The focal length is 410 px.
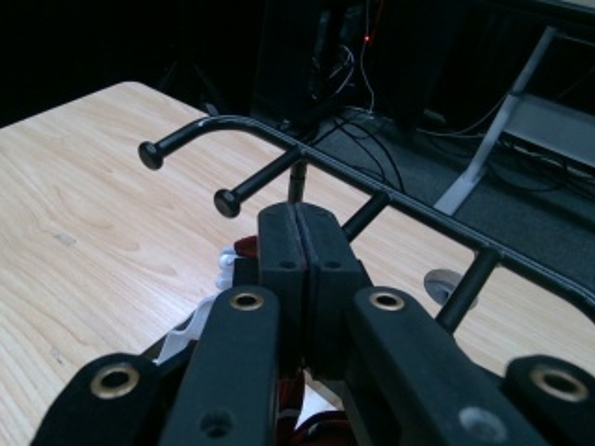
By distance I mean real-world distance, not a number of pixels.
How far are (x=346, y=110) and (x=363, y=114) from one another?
8.2 centimetres

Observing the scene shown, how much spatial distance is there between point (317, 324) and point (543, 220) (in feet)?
5.60

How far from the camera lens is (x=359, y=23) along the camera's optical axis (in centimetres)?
170.3

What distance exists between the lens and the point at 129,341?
1.000 ft

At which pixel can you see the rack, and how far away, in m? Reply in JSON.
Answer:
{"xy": [387, 192], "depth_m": 0.169}

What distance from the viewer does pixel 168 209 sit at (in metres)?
0.42

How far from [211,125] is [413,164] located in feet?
5.31

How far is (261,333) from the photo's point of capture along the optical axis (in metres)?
0.06

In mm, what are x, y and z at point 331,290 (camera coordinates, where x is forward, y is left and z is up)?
(81, -7, -13)

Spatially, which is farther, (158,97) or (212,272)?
(158,97)

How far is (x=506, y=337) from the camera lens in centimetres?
36.0

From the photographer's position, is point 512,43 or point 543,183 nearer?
point 512,43

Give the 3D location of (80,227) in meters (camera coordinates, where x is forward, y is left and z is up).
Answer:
(0.383, 0.215, -0.005)

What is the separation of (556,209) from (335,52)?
41.56 inches

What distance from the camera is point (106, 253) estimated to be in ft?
1.20

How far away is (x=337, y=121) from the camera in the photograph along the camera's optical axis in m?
1.87

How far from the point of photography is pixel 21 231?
369 mm

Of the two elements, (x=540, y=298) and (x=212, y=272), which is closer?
(x=212, y=272)
